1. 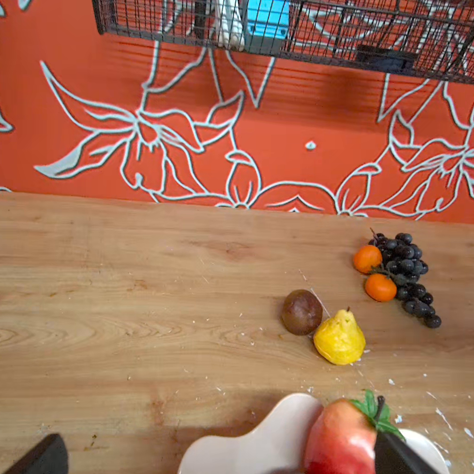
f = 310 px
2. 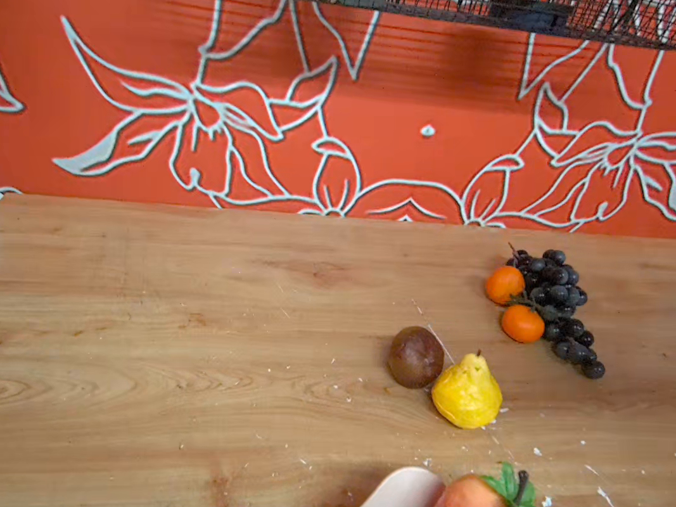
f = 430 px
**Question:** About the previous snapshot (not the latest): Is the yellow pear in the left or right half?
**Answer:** right

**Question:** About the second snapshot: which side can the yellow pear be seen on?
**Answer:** right

